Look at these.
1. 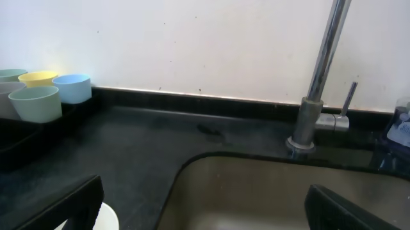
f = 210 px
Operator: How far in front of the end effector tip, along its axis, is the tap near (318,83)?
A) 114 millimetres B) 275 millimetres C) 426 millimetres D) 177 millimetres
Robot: B
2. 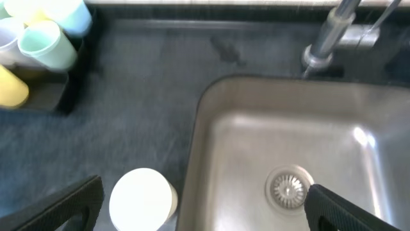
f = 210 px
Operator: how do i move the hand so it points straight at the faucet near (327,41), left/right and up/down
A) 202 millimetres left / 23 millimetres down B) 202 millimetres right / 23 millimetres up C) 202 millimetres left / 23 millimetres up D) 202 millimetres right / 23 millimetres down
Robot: B
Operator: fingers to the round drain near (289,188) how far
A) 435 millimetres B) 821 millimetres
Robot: A
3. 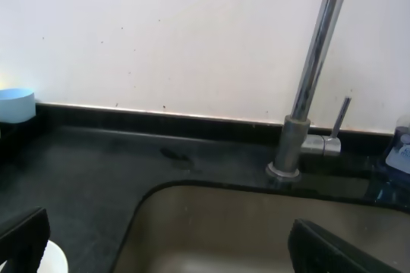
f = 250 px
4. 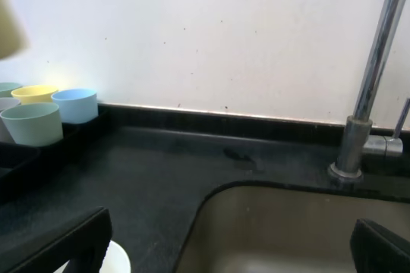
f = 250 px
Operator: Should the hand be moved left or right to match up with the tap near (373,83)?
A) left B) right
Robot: B
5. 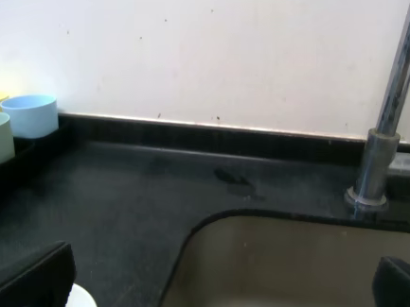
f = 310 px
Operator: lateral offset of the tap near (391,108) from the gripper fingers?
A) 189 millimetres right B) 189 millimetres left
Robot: A
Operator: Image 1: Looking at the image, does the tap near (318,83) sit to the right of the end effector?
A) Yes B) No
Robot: A
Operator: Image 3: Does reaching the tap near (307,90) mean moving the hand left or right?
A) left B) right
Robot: B
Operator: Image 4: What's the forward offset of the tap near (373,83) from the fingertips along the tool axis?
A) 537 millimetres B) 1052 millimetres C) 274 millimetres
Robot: C
